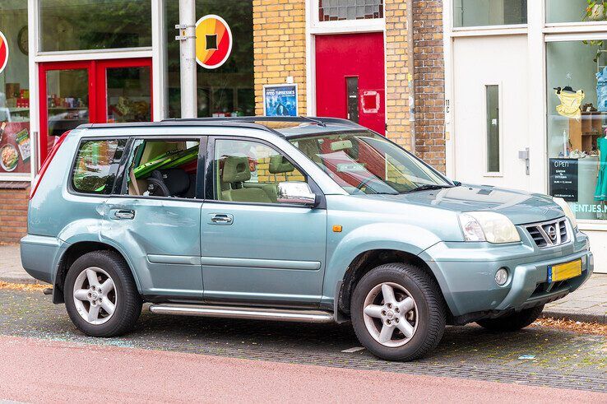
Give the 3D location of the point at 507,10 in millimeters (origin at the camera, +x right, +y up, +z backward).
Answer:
(2369, 2230, -12727)

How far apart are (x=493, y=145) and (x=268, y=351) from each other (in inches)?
212

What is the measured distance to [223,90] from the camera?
14922 millimetres

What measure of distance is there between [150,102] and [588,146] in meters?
6.36

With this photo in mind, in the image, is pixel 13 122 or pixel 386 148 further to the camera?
pixel 13 122

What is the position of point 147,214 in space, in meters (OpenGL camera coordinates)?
(-1.27, -0.10, -8.89)

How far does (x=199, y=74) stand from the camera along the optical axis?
15.0 metres

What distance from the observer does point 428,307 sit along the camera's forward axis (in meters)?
7.64

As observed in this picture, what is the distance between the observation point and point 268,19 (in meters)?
14.2

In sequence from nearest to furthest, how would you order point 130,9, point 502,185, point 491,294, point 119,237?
point 491,294 < point 119,237 < point 502,185 < point 130,9

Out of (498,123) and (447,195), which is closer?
(447,195)

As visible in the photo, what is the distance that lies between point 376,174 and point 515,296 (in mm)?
1561

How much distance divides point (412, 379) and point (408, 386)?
20 centimetres

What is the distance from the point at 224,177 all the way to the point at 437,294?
6.75 feet

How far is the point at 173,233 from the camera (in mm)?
8727

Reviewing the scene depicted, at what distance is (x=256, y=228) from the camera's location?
834cm

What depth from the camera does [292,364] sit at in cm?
786

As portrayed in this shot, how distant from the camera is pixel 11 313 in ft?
35.2

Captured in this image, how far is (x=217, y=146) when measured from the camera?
28.8 ft

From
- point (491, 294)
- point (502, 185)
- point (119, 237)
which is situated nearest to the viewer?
point (491, 294)

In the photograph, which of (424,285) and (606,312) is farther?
(606,312)

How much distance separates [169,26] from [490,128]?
510cm

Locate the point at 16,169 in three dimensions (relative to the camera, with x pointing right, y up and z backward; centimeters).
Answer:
(-439, 50, -1673)
